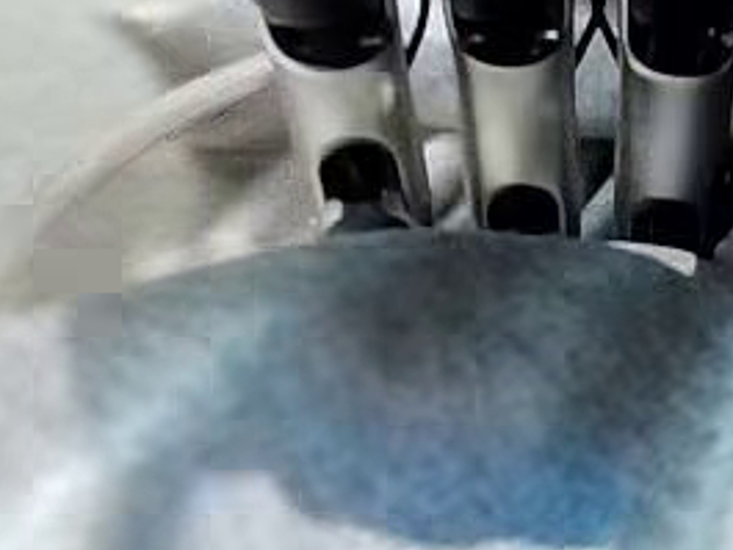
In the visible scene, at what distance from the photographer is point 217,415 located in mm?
120

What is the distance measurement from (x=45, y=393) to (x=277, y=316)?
1.20 inches

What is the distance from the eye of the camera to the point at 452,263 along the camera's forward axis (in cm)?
11.8

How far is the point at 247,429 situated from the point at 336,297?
2.1cm

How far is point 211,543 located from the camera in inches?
4.44

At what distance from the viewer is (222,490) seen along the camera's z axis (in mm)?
116

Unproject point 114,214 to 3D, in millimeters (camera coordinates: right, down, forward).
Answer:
(-50, -12, 202)

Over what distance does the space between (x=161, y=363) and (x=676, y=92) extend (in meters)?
0.077

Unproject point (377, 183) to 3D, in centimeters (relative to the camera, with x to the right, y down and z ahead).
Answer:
(0.2, -1.4, 13.8)

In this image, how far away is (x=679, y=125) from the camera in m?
0.114

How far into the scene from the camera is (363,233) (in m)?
0.128

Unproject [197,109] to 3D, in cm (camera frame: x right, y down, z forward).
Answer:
(-3.3, -3.4, 19.7)

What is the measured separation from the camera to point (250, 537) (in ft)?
0.367

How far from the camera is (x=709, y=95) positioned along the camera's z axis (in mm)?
109

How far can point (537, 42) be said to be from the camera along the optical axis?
4.52 inches
